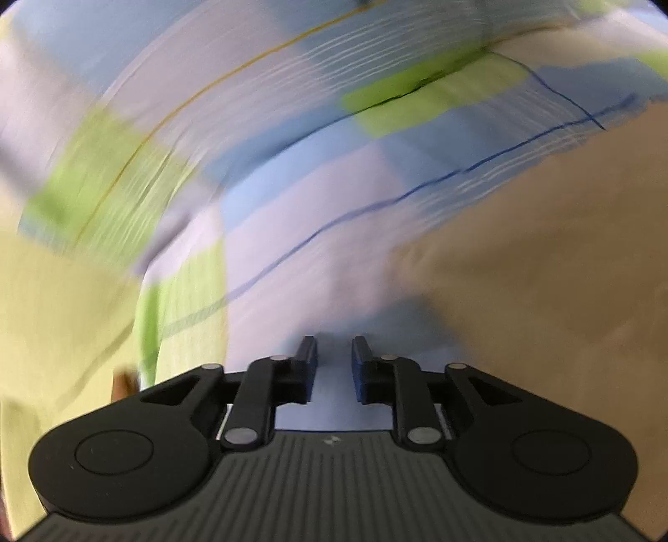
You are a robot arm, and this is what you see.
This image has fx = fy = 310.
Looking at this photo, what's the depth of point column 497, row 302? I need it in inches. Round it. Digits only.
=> 6
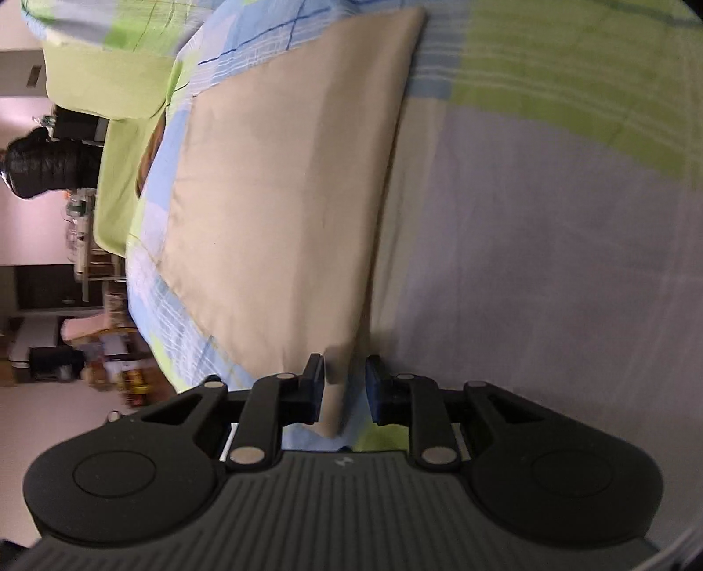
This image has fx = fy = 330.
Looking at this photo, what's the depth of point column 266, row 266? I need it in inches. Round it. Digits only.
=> 8
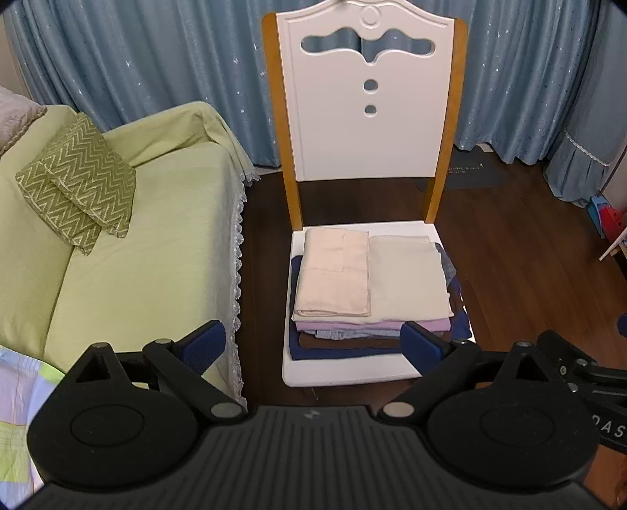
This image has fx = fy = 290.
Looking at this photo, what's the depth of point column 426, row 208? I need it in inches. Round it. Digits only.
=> 26
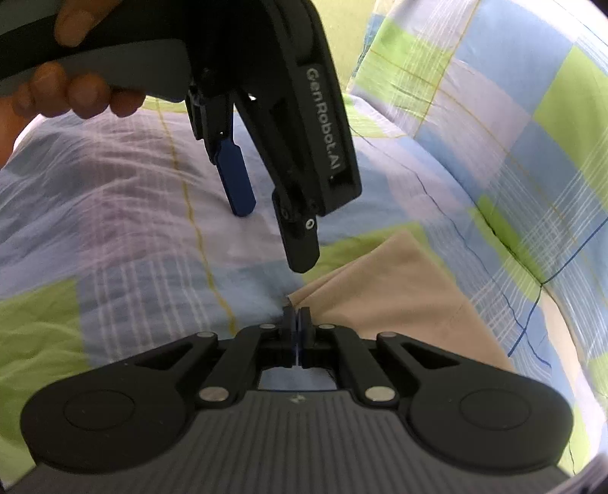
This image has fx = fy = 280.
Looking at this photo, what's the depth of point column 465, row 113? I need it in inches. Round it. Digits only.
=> 14
